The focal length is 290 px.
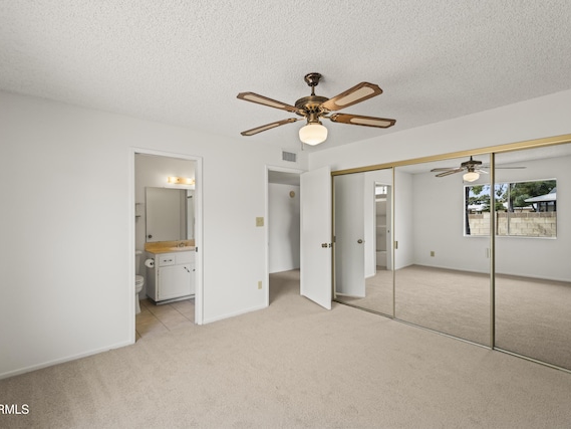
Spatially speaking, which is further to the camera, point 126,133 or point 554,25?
point 126,133

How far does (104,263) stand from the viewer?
2.85 m

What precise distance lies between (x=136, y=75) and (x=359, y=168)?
289 centimetres

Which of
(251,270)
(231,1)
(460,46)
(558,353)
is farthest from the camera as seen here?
(251,270)

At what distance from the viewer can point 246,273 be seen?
13.0ft

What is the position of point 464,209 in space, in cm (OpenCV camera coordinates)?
(198, -6, 328)

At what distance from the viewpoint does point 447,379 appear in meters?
2.36

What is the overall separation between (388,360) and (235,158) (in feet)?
9.45

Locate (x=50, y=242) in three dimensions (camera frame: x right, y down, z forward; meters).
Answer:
(-2.12, 0.25, 2.55)

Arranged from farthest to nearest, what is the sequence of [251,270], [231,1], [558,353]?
[251,270], [558,353], [231,1]

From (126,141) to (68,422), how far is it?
2418 millimetres

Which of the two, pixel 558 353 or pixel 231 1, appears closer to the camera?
pixel 231 1

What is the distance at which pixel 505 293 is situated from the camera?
296cm

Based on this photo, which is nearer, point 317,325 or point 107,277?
point 107,277

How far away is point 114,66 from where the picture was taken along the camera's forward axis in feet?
6.70

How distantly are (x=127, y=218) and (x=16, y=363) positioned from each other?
1.49 m

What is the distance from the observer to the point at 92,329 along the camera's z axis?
2.78m

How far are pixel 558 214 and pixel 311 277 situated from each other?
9.52 ft

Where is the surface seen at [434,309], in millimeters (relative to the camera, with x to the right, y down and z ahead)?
(1778, 1145, 3532)

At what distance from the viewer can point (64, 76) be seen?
7.09 feet

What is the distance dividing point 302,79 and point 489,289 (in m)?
2.77

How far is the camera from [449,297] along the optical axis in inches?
136

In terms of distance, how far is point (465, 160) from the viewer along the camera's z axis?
10.3ft
